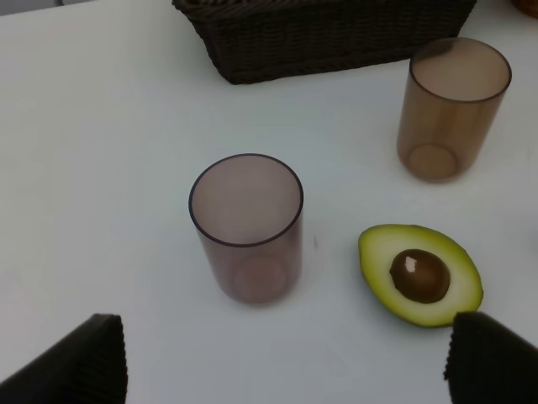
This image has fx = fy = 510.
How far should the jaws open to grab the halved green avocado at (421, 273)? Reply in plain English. 7.6 cm or so.
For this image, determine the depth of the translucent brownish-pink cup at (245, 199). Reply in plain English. Roughly 37.3 cm.
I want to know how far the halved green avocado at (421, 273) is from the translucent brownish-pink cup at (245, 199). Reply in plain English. Around 13.2 cm, point to point.
